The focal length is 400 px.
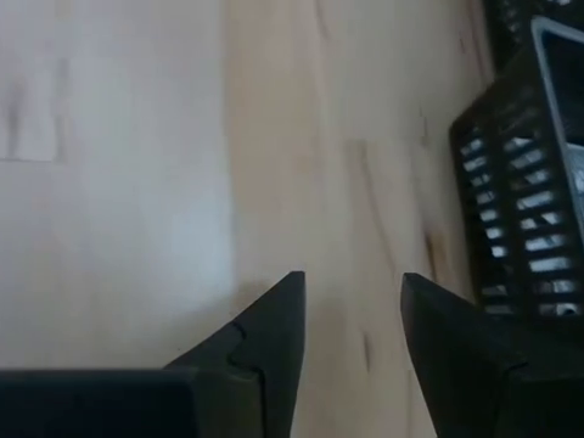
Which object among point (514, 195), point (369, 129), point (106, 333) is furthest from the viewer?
point (369, 129)

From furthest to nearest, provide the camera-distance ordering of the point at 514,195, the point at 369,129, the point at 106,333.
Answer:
1. the point at 369,129
2. the point at 514,195
3. the point at 106,333

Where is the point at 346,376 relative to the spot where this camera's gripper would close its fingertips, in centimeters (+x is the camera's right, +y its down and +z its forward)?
(0.0, 3.2, 1.9)

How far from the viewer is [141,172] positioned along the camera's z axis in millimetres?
115

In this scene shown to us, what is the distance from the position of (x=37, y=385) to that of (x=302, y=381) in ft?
0.310

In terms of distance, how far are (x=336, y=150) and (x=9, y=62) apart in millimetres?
98

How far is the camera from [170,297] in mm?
111

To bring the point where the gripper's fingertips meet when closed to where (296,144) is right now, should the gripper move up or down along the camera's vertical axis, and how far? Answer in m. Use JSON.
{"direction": "up", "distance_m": 0.044}

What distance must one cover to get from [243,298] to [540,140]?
0.104 metres

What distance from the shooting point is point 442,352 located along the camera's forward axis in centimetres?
7.8

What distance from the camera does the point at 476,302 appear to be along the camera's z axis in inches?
6.06

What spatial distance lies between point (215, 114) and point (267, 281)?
0.055 meters

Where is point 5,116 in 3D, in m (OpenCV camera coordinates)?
(-0.072, -0.026, 0.104)

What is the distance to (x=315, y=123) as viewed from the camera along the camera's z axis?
0.143m

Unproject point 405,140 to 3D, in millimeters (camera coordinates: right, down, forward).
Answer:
(46, -32, 159)

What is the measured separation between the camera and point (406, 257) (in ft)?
0.482

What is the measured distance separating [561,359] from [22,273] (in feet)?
0.375

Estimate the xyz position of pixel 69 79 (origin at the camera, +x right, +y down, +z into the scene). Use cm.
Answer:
(-6.1, -3.8, 11.2)

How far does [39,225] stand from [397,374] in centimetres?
11.7

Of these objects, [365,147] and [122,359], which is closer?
[122,359]

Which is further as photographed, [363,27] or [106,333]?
[363,27]

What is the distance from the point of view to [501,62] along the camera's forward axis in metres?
0.182

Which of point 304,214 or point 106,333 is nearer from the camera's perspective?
point 106,333

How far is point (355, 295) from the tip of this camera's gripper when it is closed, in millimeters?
28

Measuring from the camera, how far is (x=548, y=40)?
0.125 metres

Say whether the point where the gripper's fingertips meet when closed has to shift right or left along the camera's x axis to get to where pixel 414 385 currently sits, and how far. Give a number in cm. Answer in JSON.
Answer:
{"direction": "right", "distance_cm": 2.6}

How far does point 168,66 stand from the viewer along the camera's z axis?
125 millimetres
